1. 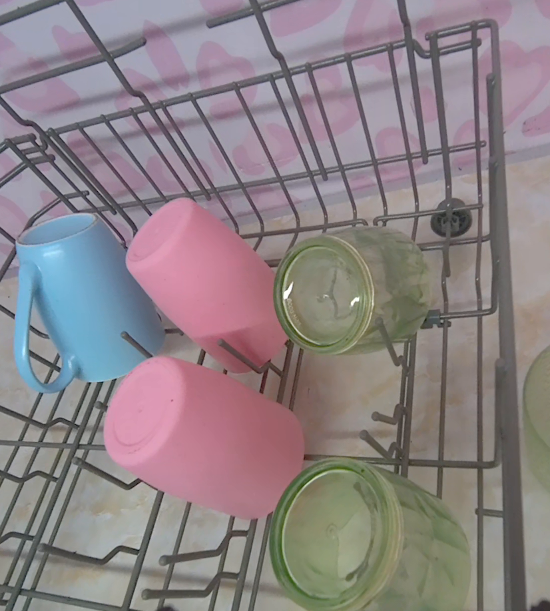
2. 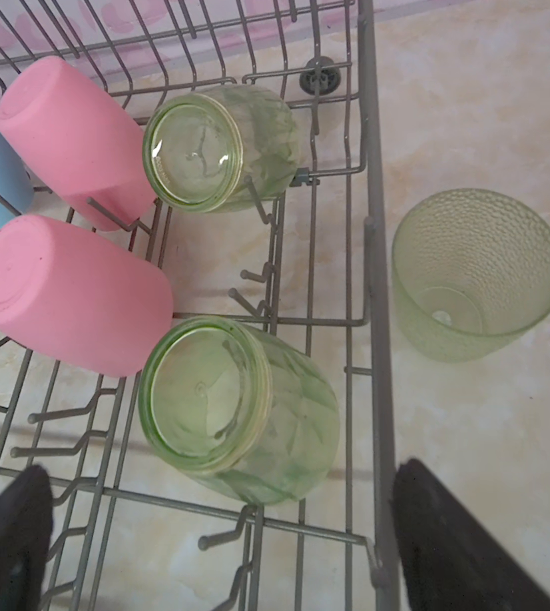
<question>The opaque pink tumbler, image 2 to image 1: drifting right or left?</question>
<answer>Right.</answer>
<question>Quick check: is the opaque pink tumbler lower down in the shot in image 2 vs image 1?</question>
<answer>No.</answer>
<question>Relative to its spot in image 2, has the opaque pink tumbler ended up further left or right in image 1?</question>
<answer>Right.</answer>
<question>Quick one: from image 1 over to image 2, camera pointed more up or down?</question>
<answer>Down.</answer>
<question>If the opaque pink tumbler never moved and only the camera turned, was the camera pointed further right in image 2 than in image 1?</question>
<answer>Yes.</answer>
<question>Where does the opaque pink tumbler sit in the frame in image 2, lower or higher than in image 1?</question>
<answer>Higher.</answer>
